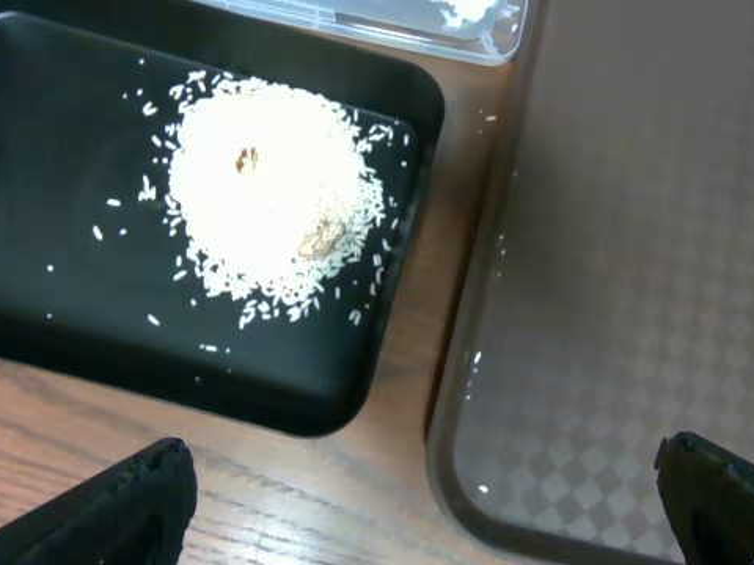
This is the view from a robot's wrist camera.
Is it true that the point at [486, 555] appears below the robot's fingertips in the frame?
Yes.
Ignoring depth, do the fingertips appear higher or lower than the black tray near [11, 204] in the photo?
In the photo, the fingertips appear lower than the black tray near [11, 204].
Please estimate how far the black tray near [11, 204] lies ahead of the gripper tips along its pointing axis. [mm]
Looks like 179 millimeters.
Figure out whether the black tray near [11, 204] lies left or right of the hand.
Pretty sure it's left.
